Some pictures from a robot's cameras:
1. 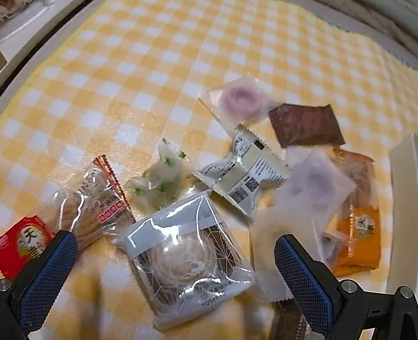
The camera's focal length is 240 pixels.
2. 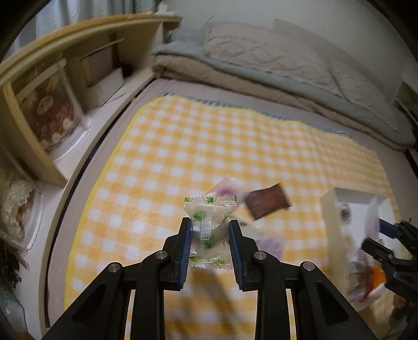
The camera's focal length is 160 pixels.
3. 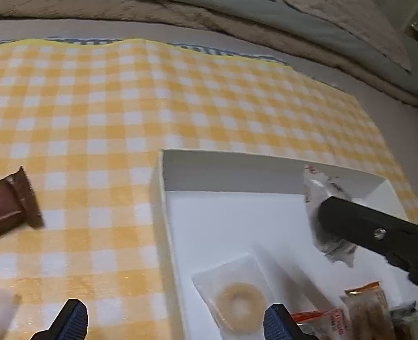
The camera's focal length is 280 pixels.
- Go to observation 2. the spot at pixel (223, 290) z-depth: 21.7 cm
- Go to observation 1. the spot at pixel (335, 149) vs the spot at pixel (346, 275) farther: the spot at pixel (335, 149)
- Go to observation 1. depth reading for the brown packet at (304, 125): 28.1 cm
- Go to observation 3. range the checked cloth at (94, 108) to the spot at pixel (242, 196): 18.9 cm
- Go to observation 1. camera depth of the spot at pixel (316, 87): 31.7 cm
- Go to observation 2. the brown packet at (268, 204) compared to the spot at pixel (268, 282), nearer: the spot at pixel (268, 282)
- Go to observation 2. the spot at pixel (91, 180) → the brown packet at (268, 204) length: 37.5 cm
